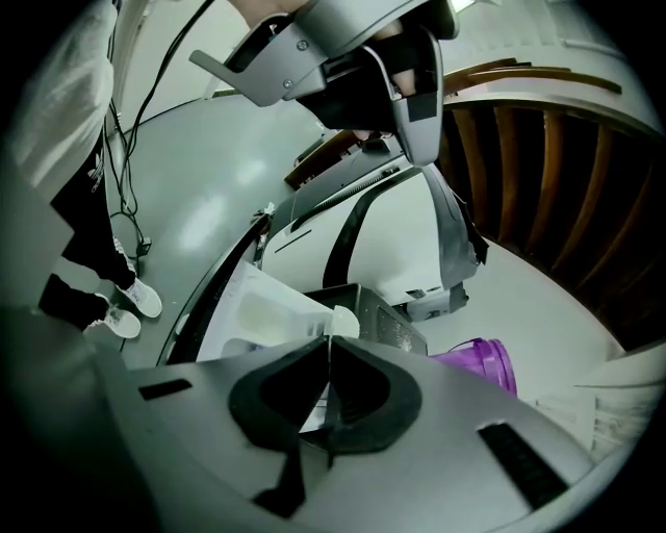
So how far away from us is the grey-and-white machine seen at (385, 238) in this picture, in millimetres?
421 mm

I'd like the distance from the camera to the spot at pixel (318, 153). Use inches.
48.0 in

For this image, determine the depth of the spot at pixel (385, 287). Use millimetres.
470 mm

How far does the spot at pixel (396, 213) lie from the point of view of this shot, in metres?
0.409 m

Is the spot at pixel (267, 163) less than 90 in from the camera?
yes

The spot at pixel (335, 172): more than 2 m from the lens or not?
no

